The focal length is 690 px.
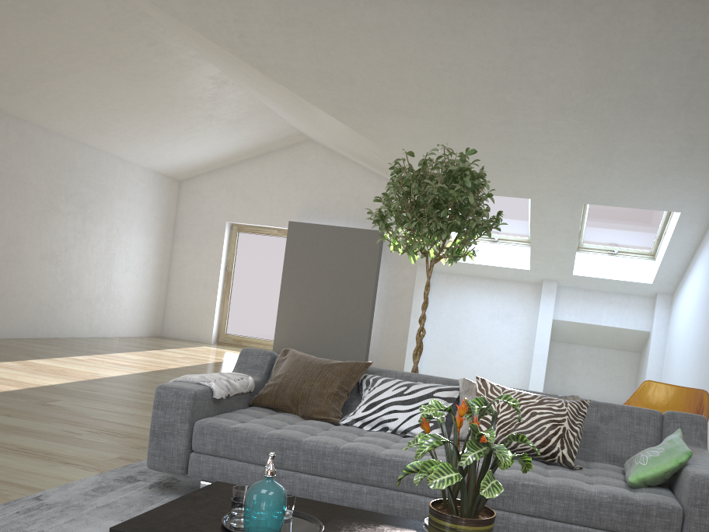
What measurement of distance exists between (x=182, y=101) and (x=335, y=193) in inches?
122

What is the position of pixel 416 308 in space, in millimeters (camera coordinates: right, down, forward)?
(919, 629, 10197)

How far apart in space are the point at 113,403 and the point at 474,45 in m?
4.20

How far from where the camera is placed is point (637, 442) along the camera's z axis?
3234 mm

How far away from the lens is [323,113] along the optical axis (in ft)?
25.1

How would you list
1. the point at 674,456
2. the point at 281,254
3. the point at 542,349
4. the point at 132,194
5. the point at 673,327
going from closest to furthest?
the point at 674,456
the point at 673,327
the point at 542,349
the point at 132,194
the point at 281,254

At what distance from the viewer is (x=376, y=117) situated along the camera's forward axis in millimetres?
7299

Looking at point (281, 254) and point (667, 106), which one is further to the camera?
point (281, 254)

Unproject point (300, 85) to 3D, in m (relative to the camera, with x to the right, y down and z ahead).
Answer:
(-0.53, -1.79, 7.15)

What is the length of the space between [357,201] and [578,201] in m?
4.65

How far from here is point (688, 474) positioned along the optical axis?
2.56m

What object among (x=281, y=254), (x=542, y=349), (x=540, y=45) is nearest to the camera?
(x=540, y=45)

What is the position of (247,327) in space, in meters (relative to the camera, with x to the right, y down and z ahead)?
(-1.88, 1.08, 12.29)

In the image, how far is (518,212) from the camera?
29.6 ft

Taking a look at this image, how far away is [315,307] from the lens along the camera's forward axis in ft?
37.4

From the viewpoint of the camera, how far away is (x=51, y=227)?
32.2 feet

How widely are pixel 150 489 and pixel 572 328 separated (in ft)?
25.6

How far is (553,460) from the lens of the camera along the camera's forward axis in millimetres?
2979

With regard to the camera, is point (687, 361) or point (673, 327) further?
point (673, 327)

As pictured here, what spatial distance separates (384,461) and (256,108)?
825cm

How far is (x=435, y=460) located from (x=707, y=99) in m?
5.26

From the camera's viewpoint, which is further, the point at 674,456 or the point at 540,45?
the point at 540,45

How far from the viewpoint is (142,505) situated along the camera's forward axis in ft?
10.0
